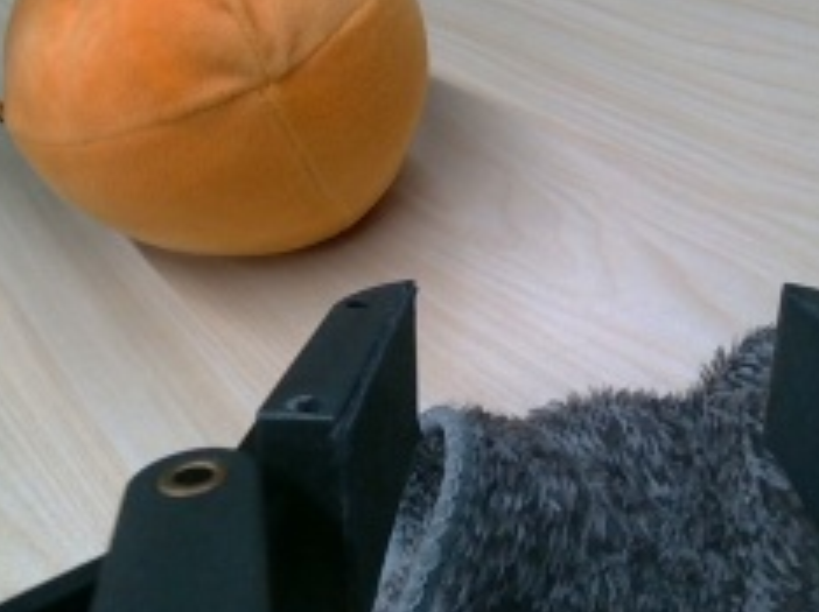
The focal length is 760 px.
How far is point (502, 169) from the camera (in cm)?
27.4
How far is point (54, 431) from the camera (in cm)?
21.4
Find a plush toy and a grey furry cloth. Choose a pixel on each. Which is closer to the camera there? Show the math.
Plush toy: at (208, 103), depth ~ 19.2 cm
Grey furry cloth: at (596, 592), depth ~ 13.6 cm
Comparison: 13.6 < 19.2
Answer: grey furry cloth
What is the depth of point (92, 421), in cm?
21.5
